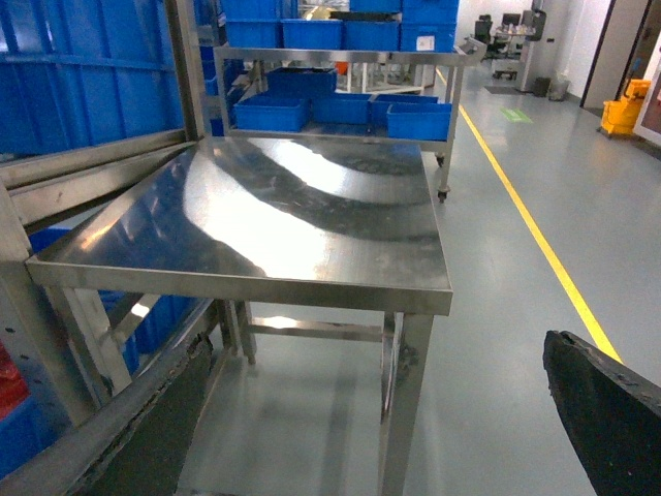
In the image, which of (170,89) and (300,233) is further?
(170,89)

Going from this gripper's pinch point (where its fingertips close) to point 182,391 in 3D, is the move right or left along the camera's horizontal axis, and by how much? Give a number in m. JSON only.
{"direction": "left", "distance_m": 0.040}

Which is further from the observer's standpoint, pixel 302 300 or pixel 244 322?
pixel 244 322

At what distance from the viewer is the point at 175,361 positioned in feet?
0.277

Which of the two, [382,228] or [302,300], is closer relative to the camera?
[302,300]

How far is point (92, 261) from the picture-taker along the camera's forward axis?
0.530 metres

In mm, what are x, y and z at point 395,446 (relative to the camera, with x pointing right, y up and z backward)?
(93, -302, -655)

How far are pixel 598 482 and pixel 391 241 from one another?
0.514m

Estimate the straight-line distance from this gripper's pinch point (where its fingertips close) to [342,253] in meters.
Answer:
0.460

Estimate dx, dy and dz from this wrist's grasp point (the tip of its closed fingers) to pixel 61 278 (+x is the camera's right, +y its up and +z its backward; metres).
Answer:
(-0.364, -0.005, -0.431)

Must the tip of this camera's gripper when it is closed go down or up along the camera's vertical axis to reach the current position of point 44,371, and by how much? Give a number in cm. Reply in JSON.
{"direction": "down", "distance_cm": 14.0}

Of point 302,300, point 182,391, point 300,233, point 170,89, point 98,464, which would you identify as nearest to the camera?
point 98,464

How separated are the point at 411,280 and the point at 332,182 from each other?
1.176ft

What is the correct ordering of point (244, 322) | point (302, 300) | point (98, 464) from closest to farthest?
point (98, 464) → point (302, 300) → point (244, 322)

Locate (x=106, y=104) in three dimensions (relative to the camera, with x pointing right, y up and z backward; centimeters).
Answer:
(-45.5, 30.2, -81.7)

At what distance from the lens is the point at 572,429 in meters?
0.090

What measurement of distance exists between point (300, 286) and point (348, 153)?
54.4cm

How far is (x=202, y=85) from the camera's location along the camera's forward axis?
101.4cm

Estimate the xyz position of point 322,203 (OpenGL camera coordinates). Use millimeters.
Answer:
(-24, 93, -713)

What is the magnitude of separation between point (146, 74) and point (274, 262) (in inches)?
26.37

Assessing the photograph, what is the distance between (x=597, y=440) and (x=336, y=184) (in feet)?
2.401

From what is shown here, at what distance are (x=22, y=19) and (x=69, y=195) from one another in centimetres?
33.8

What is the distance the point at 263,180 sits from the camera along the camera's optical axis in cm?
81.0

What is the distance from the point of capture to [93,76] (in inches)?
30.44

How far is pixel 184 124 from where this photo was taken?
1.023 m

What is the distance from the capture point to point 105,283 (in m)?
0.529

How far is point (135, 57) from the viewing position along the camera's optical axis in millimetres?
891
